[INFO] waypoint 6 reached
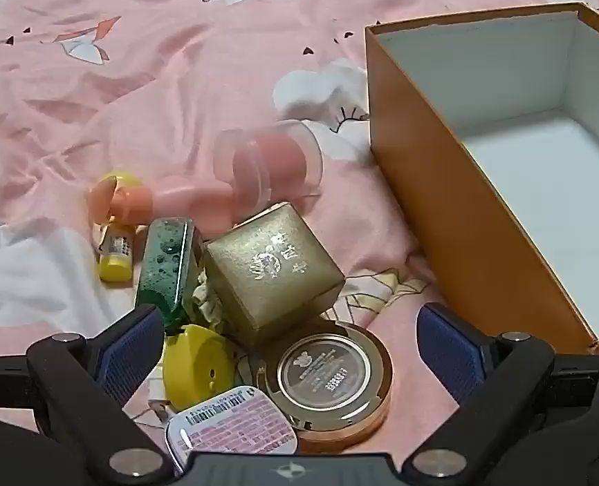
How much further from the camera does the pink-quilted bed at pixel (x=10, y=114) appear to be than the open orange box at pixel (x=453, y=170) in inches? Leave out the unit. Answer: 4.1
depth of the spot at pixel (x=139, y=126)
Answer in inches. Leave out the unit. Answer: 16.4
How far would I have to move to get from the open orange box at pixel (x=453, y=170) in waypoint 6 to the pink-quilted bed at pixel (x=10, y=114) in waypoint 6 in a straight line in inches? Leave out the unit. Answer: 13.7
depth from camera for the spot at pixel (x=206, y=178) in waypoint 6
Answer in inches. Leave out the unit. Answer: 15.5
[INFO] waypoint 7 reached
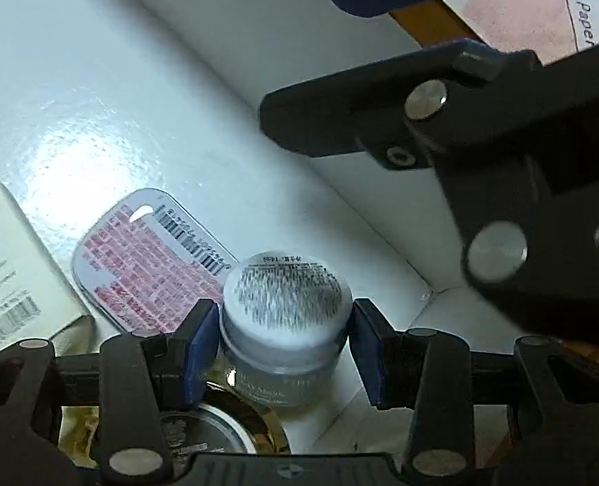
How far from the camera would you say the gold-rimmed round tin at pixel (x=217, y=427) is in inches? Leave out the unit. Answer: 6.0
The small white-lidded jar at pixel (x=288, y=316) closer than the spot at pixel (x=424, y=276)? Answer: Yes.
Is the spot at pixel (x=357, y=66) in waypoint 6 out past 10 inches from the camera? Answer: Yes.
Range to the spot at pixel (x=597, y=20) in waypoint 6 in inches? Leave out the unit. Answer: 14.3
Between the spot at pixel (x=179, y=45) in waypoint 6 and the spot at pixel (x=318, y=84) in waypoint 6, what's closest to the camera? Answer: spot at pixel (x=318, y=84) in waypoint 6
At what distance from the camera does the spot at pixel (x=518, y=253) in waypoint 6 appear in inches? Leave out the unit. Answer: 8.4
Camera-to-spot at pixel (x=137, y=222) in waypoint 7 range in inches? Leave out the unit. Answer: 7.0
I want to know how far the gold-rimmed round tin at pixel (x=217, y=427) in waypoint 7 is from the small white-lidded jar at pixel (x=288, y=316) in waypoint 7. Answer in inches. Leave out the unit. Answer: 1.8
